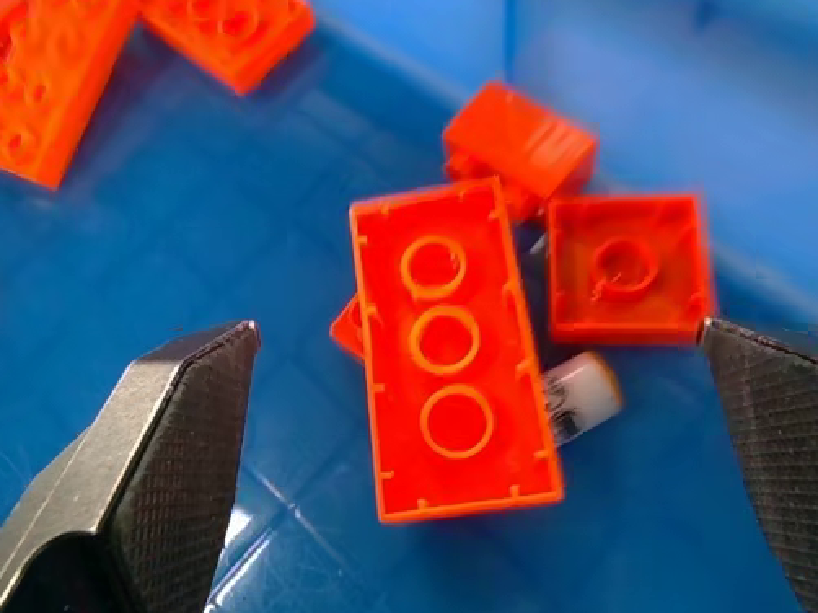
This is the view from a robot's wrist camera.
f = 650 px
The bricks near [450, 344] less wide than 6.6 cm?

Yes

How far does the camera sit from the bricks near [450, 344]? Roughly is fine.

The distance from the camera to the bricks near [450, 344] comes out to 13 cm.

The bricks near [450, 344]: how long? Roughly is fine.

The physical length of the bricks near [450, 344] comes to roughly 6 cm.

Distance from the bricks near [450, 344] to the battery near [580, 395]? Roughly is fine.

The straight-line distance between the battery near [580, 395] and the bricks near [450, 344] is 3 cm.

